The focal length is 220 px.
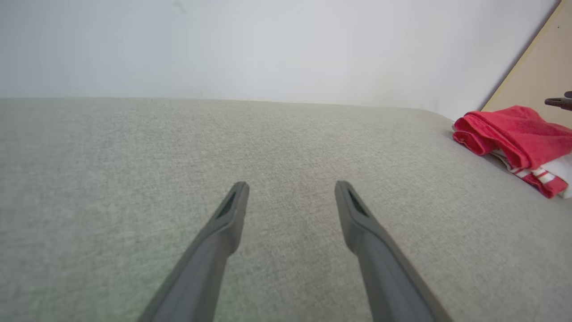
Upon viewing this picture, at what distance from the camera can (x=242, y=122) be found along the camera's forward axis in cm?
21.6

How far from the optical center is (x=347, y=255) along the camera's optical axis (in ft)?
0.371

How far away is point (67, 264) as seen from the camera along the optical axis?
0.284 feet

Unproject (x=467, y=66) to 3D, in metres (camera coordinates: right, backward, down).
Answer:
(0.678, -0.788, -0.327)

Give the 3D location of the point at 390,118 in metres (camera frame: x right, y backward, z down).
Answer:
(0.170, -0.351, -0.059)

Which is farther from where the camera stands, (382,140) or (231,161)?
(382,140)

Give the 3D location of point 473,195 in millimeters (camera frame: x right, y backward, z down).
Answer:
(176, -198, 38)

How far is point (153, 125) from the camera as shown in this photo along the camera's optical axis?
0.184m

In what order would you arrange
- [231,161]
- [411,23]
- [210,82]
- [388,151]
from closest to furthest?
[231,161]
[388,151]
[210,82]
[411,23]

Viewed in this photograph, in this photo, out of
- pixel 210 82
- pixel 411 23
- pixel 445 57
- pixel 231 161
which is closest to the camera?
pixel 231 161

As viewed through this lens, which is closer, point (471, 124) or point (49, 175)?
point (49, 175)

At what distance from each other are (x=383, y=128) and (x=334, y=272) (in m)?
0.236

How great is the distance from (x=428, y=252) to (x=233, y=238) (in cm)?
11.7

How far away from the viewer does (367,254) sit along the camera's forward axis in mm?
69

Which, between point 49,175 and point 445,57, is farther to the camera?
point 445,57

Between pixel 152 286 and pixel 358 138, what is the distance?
0.214 metres

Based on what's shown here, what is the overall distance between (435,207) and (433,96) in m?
0.818

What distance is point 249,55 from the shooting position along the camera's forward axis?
441 millimetres

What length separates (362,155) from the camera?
0.682ft

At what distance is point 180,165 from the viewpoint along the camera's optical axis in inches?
5.72

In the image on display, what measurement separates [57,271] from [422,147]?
320 mm

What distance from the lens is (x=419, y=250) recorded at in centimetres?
12.8

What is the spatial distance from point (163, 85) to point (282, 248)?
409 millimetres
